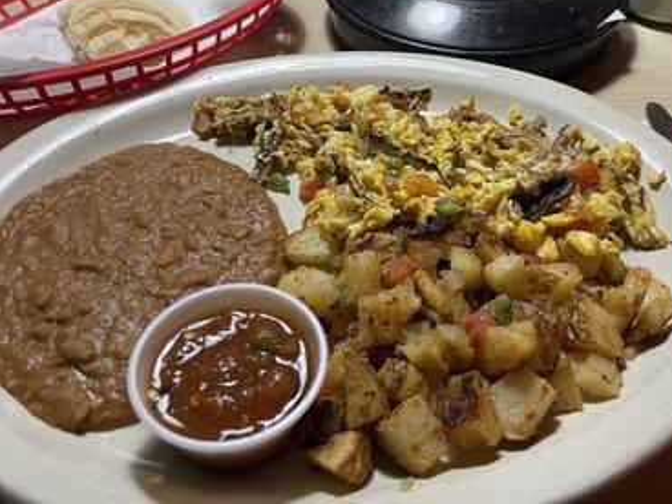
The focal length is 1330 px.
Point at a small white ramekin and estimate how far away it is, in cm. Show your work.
Location: (201, 313)
Opposite edges: (148, 426), (309, 309)
Size in the image = sqrt((309 - 148)**2 + (426 - 309)**2) = 199 px
True size ~ 7.7 cm
Depth = focal length * true size / size in the image = 1330 * 7.7 / 199 = 51.5 cm
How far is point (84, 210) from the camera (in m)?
0.599
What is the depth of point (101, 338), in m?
0.543
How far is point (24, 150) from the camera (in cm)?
62.6
